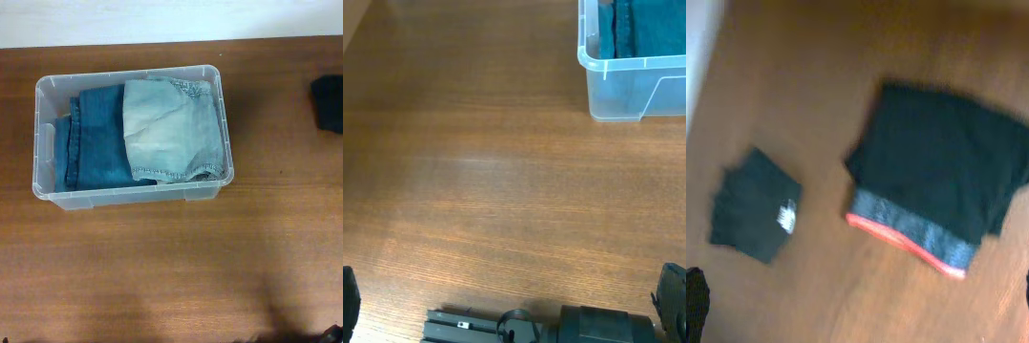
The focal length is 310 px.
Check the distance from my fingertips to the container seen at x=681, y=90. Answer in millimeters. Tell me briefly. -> roughly 371 mm
